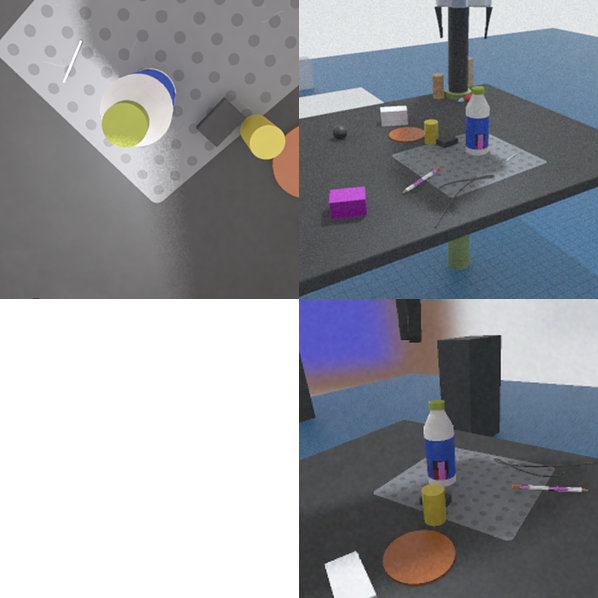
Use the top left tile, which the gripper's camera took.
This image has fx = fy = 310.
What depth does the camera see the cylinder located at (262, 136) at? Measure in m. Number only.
0.304
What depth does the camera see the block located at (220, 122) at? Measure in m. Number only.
0.345
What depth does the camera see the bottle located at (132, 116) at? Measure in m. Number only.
0.202
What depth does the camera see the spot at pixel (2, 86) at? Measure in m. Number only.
0.379
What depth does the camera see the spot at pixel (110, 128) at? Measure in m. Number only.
0.206
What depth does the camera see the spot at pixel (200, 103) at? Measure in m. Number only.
0.358
